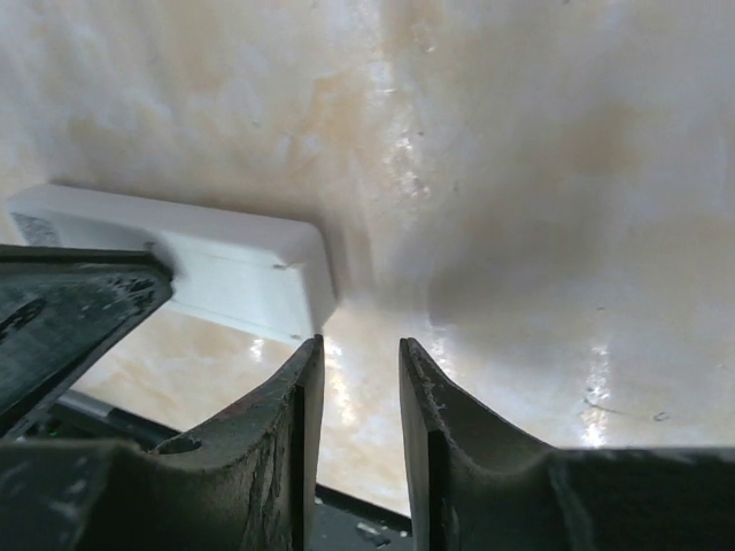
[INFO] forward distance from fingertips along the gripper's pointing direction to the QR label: 6.1 centimetres.
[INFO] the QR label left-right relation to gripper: Left.
